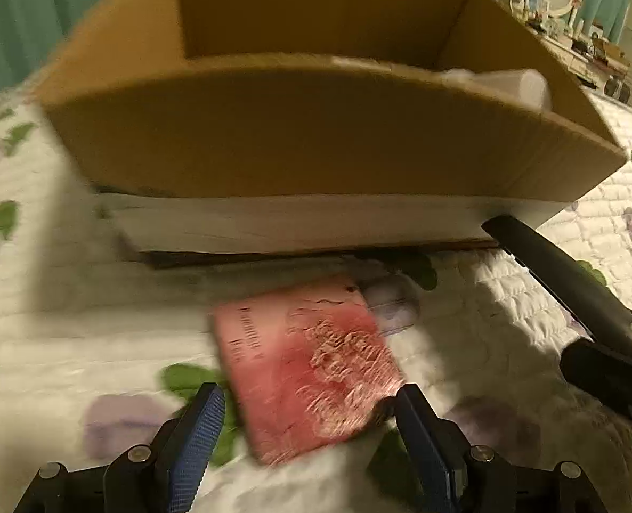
Operator: which is deeper the spot at [443, 503] or the spot at [277, 488]
Robot: spot at [277, 488]
Operator: which is deeper the spot at [330, 106] or the spot at [264, 368]
Robot: spot at [264, 368]
Operator: which is deeper the spot at [361, 488] or the spot at [391, 117]
Robot: spot at [361, 488]
Operator: Depth reading at the spot at [340, 502]? Give it in cm. Leave out the unit.
Robot: 9.4
